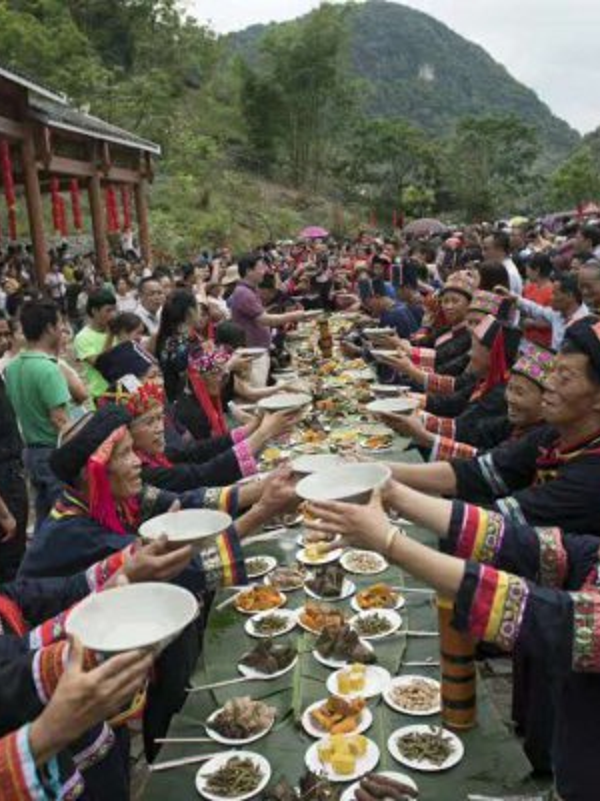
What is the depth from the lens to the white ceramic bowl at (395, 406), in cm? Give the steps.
Edges: (366, 405), (418, 405)
Actual size across the line of sight ≈ 29.4 cm
Apparent size = 418 - 366 = 52 px
Focal length ≈ 790 px
Depth = focal length * actual size / apparent size = 790 * 29.4 / 52 = 446.7 cm
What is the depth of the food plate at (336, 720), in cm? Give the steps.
Edges: (300, 721), (372, 714)
Actual size across the line of sight ≈ 27.1 cm
Apparent size = sqrt((372 - 300)^2 + (721 - 714)^2) = 72 px
Depth = focal length * actual size / apparent size = 790 * 27.1 / 72 = 297.3 cm
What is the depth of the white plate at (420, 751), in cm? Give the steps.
Edges: (386, 746), (464, 746)
Actual size across the line of sight ≈ 27.2 cm
Apparent size = 464 - 386 = 78 px
Depth = focal length * actual size / apparent size = 790 * 27.2 / 78 = 275.5 cm
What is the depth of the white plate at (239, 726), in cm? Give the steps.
Edges: (204, 723), (274, 723)
Actual size across the line of sight ≈ 26.1 cm
Apparent size = 274 - 204 = 70 px
Depth = focal length * actual size / apparent size = 790 * 26.1 / 70 = 294.6 cm
